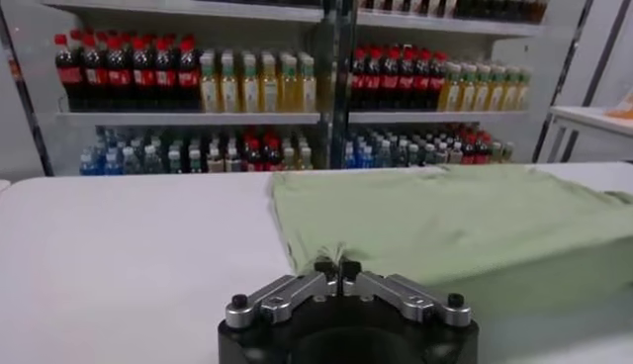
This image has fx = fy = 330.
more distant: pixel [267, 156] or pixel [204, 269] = Pixel [267, 156]
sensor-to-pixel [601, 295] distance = 342 mm
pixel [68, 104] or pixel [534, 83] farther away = Pixel [534, 83]
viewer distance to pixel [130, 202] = 451 mm
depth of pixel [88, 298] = 299 mm
